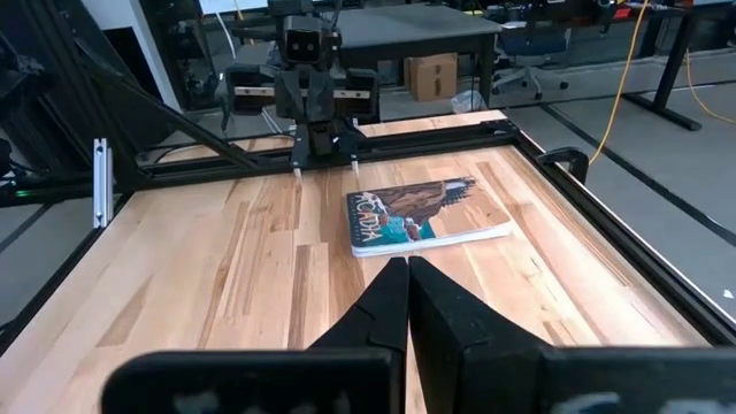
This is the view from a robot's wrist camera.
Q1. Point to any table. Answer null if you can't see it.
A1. (x=391, y=213)

